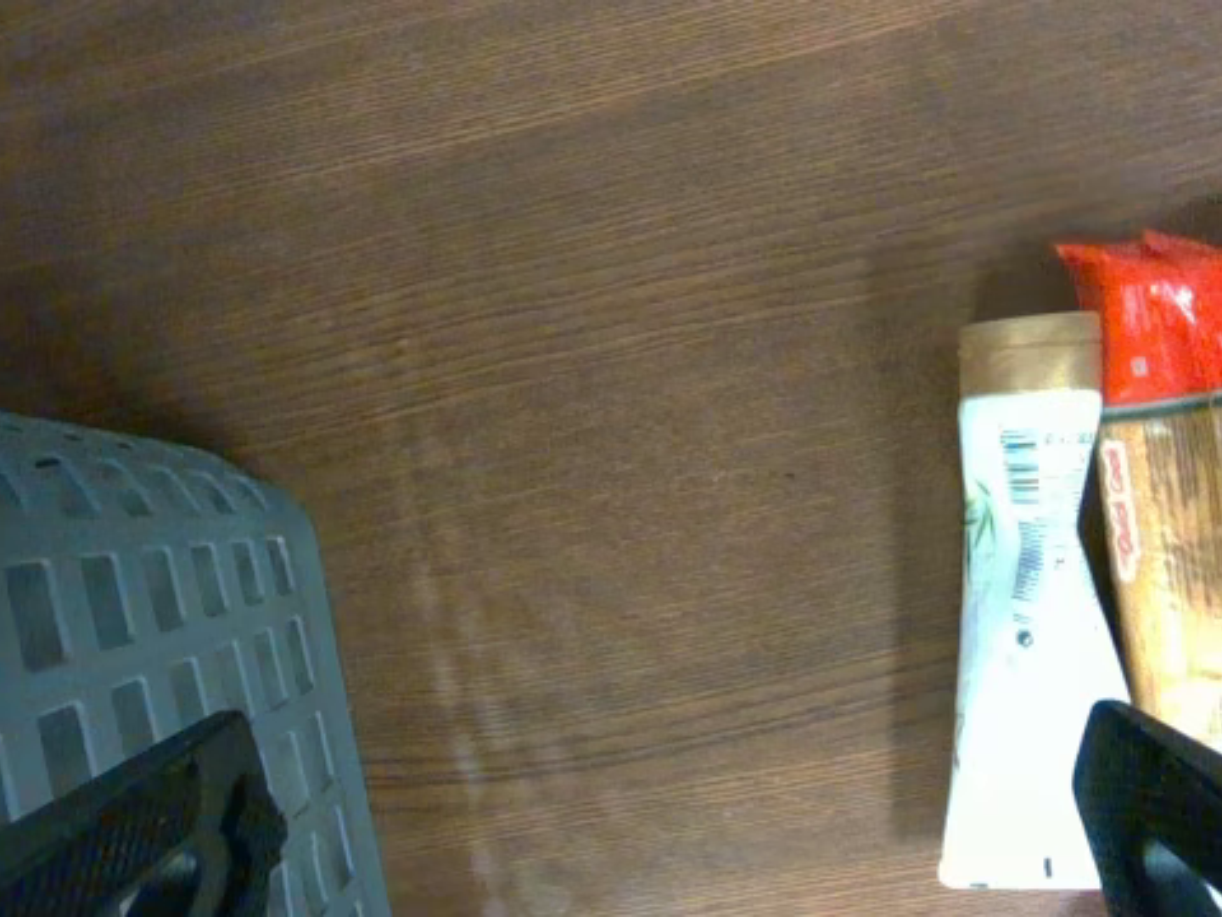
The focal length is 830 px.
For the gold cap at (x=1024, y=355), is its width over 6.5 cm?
no
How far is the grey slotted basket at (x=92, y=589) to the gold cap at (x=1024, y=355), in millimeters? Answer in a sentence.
The estimated distance from the gold cap at (x=1024, y=355) to the grey slotted basket at (x=92, y=589) is 296 mm.
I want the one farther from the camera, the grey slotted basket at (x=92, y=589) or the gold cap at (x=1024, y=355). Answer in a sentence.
Depth comparison of the grey slotted basket at (x=92, y=589) and the gold cap at (x=1024, y=355): the farther is the gold cap.
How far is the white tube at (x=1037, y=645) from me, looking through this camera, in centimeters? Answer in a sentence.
In this image, the depth of the white tube at (x=1037, y=645) is roughly 29.6 cm.
